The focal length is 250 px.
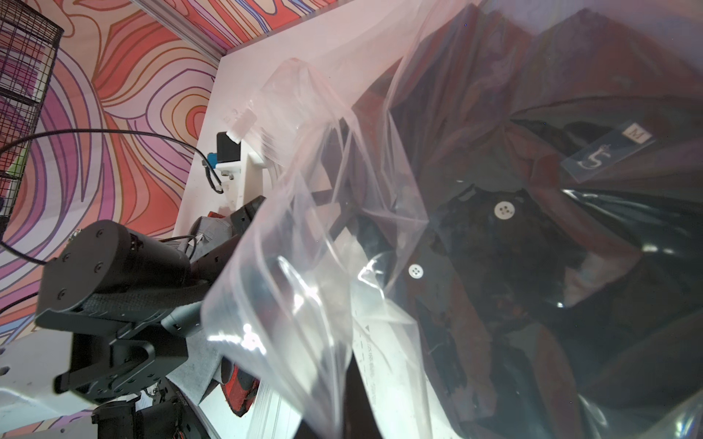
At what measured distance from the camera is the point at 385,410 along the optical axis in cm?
23.8

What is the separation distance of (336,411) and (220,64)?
0.817m

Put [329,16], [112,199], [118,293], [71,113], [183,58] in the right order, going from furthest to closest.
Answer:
1. [183,58]
2. [112,199]
3. [71,113]
4. [329,16]
5. [118,293]

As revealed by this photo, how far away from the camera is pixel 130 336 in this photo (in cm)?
17.4

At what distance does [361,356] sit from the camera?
9.69 inches

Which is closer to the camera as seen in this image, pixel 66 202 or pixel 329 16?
pixel 329 16

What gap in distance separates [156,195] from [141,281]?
2.035ft

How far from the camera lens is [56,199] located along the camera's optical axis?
52.4 centimetres

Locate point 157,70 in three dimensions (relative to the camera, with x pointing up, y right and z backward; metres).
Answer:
(0.353, -0.467, -0.624)

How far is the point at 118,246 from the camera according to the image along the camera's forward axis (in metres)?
0.157

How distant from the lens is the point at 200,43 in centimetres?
66.6

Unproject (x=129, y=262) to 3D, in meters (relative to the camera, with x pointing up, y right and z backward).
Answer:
(-0.026, -0.138, -0.161)

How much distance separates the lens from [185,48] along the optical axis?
26.14 inches

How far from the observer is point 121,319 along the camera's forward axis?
0.166 meters

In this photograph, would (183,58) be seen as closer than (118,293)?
No

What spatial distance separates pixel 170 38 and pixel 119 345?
0.753 metres

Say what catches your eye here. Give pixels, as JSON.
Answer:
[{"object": "vacuum bag", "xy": [289, 285]}]
